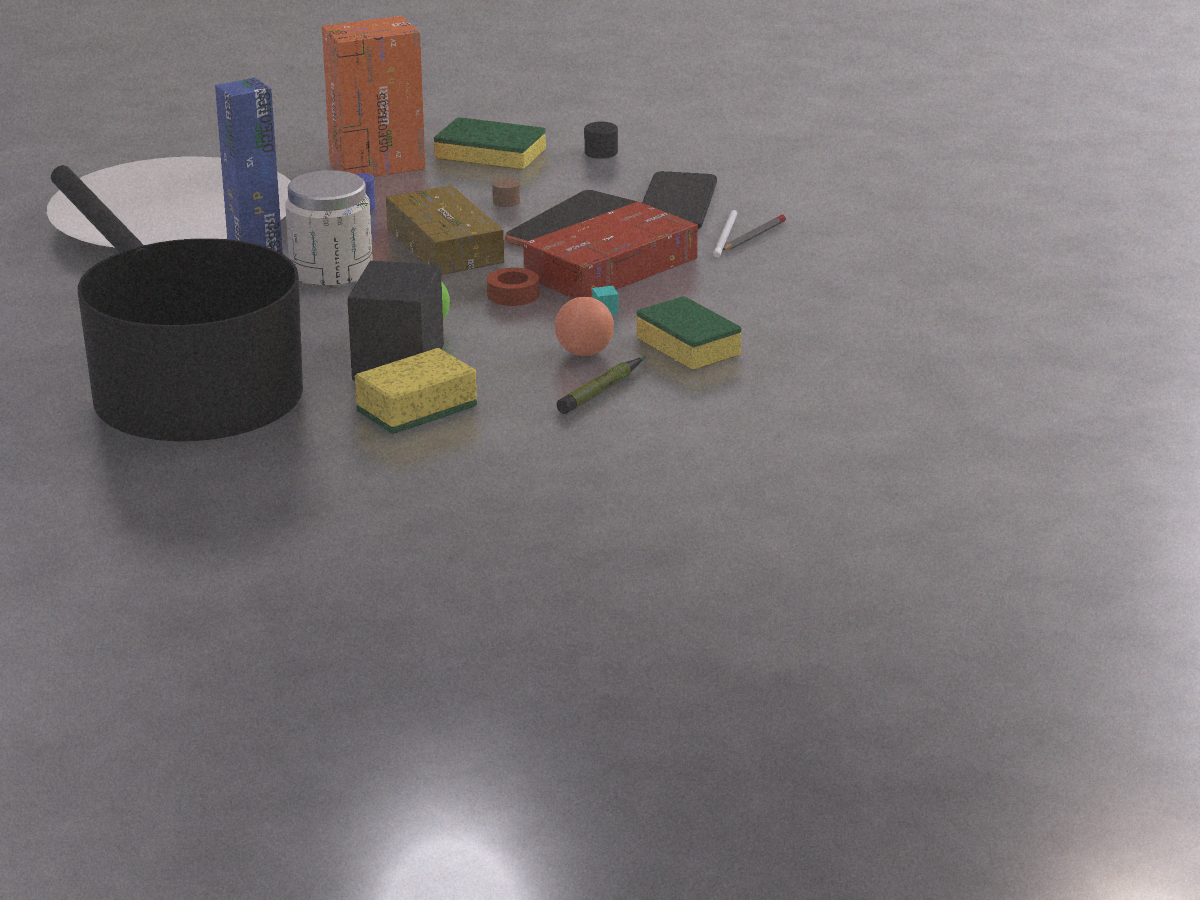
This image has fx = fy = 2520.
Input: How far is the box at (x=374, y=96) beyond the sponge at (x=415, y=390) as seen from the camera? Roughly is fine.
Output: 0.5 m
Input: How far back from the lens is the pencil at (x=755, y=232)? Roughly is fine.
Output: 2.7 m
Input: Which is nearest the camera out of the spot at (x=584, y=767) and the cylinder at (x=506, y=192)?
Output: the spot at (x=584, y=767)
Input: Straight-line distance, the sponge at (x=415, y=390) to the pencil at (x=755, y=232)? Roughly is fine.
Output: 0.6 m
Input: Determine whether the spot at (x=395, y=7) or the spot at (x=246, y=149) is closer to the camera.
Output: the spot at (x=246, y=149)
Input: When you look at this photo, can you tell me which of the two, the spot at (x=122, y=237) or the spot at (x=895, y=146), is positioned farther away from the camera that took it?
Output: the spot at (x=895, y=146)
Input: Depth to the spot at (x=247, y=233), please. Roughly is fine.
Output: 2.6 m
